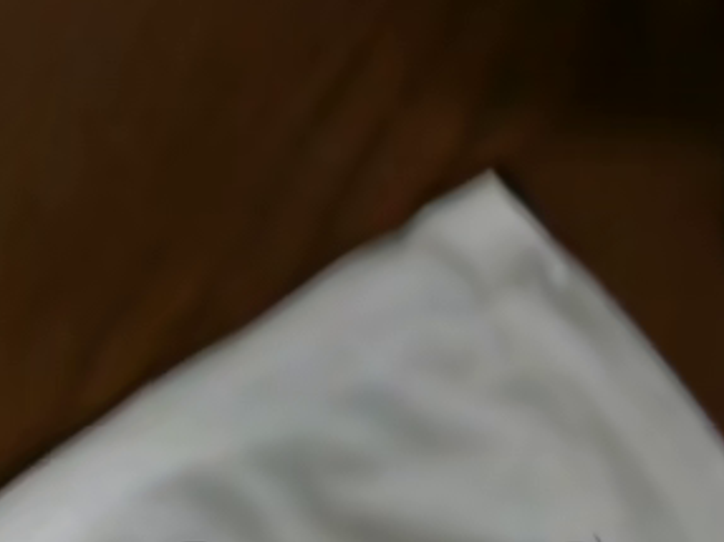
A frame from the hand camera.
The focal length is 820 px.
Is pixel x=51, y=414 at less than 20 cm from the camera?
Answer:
No
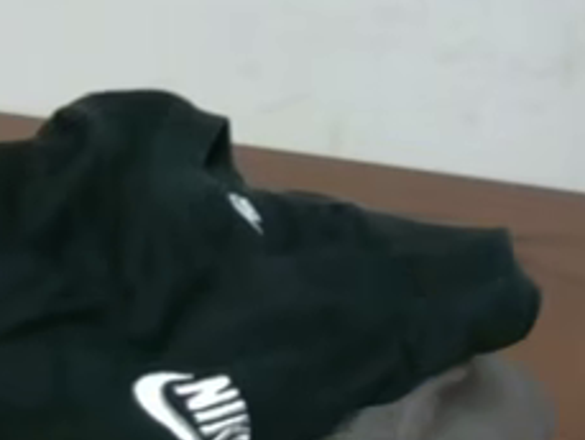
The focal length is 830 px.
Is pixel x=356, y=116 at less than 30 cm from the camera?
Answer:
No
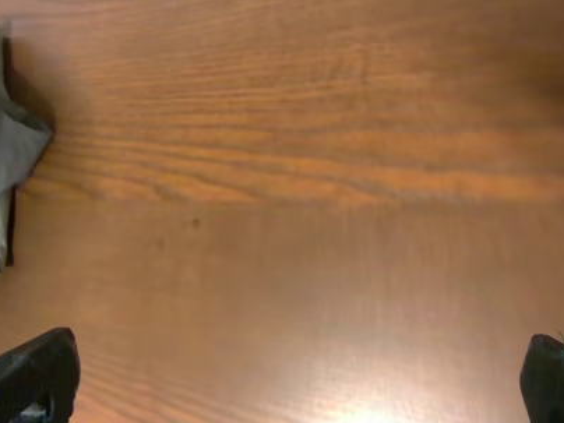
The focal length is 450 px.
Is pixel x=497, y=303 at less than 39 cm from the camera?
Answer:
Yes
